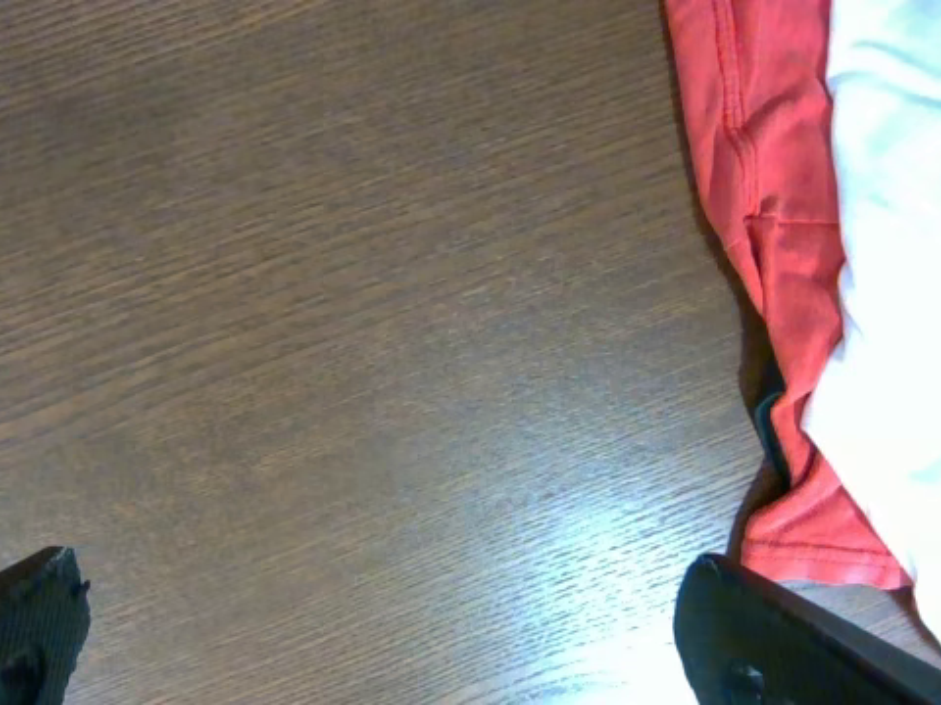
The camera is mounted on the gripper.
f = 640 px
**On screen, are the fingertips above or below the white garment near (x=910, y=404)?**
Below.

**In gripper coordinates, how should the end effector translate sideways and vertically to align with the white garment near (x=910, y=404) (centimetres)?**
right 19.4, then down 4.3

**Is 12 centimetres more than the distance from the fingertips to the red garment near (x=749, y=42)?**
No.

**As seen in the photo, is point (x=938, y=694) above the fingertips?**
No.

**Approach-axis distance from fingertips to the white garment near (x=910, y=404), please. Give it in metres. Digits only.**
0.132

